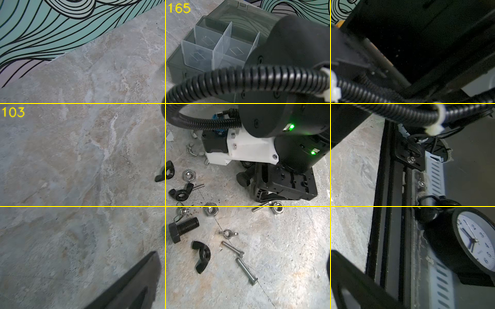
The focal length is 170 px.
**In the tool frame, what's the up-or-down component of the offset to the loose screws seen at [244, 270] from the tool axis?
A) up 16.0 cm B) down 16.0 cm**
B

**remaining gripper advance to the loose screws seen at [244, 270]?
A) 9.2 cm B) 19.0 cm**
A

